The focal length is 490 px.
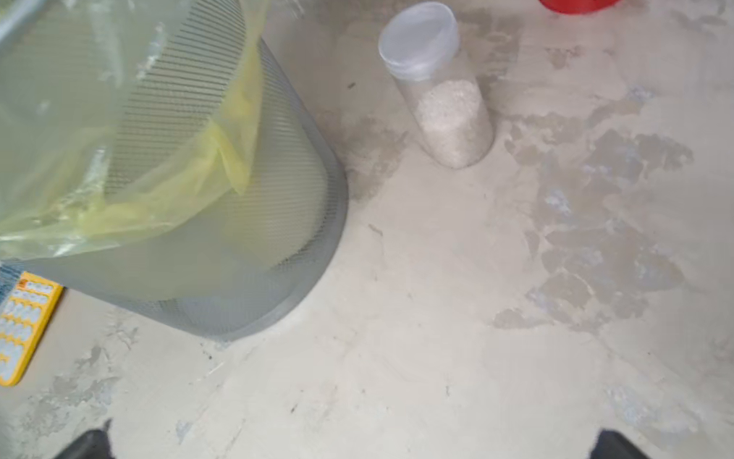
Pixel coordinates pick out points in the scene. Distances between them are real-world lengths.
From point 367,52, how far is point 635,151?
293 mm

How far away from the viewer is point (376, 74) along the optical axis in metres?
0.51

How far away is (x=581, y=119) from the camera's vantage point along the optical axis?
38.2cm

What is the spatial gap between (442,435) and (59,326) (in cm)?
44.7

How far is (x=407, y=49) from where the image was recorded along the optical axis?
32.4 centimetres

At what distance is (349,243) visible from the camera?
425mm

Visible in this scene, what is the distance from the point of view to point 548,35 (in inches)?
17.04

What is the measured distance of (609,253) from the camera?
0.33 m

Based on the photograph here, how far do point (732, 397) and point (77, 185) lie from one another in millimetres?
351

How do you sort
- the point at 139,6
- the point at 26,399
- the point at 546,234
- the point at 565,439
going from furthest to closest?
the point at 26,399 → the point at 546,234 → the point at 565,439 → the point at 139,6

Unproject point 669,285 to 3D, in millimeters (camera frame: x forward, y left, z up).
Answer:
(308, -184, -30)

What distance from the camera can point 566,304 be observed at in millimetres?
327

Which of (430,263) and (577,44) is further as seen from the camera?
(577,44)

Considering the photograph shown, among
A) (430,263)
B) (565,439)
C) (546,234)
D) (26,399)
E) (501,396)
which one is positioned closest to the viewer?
(565,439)

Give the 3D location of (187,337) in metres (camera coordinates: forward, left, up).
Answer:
(0.455, 0.166, -0.090)

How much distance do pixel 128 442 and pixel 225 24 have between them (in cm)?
35.0

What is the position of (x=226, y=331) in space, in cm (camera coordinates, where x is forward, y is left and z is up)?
(40.8, 11.6, -7.7)

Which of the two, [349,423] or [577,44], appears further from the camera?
[577,44]

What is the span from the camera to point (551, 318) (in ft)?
1.08

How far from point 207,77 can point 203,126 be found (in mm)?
26

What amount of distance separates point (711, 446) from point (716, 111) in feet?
0.67

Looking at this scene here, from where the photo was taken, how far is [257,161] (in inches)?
12.44
